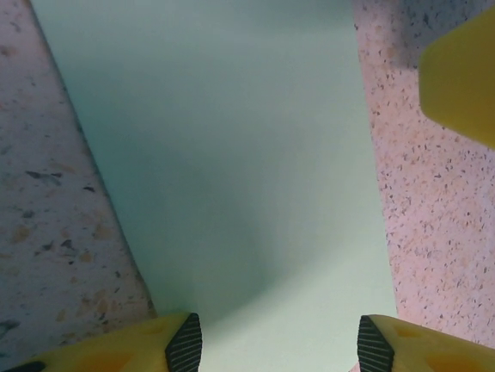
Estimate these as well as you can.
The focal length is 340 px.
Lining the jaws up with the mint-green paper sheet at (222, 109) requires a translation of 0.017 m left and 0.054 m up.
The remaining forward travel before the fingers are even with the mint-green paper sheet is 0.030 m.
